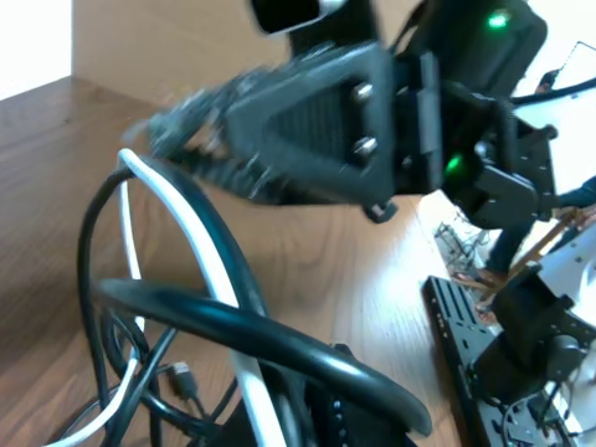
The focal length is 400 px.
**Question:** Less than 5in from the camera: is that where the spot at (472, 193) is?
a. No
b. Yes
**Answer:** a. No

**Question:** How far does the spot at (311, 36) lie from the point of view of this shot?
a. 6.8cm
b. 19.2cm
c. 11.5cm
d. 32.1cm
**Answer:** b. 19.2cm

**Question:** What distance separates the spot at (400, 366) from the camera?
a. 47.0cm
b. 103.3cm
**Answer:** a. 47.0cm

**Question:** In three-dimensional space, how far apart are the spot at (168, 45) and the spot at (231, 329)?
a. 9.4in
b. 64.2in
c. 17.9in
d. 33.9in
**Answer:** d. 33.9in

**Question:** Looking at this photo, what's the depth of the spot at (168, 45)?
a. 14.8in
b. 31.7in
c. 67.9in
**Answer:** b. 31.7in

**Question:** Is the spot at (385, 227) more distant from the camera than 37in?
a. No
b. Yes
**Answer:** a. No

